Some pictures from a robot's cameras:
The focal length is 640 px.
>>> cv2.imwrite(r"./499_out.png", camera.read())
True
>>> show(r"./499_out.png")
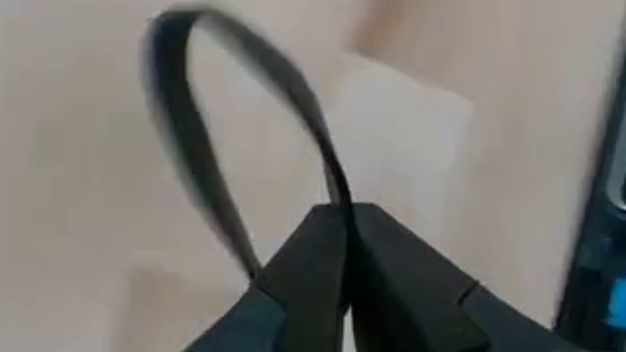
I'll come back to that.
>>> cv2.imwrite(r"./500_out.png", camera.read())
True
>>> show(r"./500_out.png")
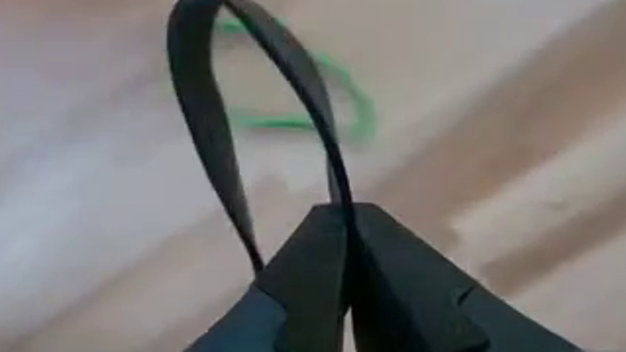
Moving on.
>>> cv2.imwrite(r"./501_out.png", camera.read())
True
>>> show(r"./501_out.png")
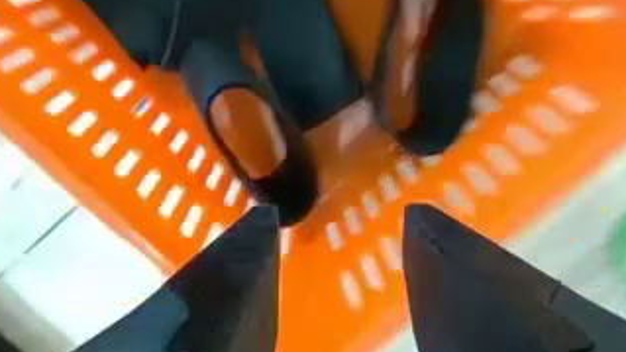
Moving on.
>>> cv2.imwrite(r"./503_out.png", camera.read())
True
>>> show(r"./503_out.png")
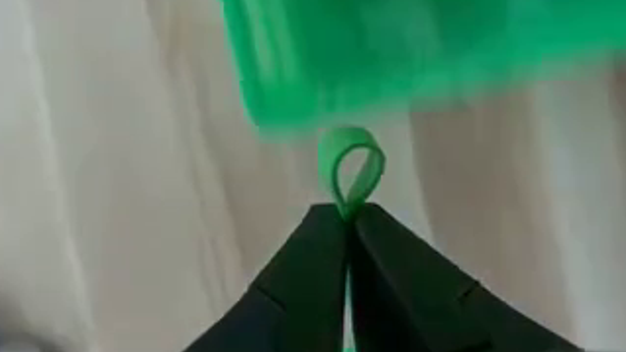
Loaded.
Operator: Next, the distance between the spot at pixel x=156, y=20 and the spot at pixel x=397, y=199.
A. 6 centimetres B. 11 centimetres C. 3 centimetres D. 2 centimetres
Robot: B
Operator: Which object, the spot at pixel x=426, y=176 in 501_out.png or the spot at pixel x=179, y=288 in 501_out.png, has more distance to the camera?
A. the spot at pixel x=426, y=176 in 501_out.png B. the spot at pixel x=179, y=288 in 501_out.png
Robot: A
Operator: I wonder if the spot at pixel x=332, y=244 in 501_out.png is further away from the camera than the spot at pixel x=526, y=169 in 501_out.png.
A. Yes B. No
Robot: A
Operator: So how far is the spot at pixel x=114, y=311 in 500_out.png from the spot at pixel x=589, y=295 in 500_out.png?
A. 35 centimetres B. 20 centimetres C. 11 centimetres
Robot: B
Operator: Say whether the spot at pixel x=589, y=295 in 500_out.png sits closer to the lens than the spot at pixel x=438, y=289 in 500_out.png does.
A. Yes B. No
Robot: B
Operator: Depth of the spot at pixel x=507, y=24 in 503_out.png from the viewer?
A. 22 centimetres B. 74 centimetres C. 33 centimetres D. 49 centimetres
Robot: A
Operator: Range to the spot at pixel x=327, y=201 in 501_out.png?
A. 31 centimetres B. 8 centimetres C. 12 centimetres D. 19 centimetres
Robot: D
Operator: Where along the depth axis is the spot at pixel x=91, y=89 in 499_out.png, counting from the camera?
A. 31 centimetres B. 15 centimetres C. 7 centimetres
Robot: B
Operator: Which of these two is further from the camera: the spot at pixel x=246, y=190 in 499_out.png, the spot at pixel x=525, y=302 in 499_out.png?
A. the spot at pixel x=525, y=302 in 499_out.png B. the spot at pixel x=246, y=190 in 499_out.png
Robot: A
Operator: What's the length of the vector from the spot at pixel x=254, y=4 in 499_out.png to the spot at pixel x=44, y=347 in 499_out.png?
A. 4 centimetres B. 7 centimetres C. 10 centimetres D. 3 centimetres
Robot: C
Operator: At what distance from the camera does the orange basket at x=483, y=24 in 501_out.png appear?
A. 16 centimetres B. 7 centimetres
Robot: A
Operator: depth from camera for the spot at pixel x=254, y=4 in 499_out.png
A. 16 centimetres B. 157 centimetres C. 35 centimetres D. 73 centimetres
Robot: A
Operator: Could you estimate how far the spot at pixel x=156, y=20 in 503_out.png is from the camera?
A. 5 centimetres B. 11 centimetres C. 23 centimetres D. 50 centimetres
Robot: C
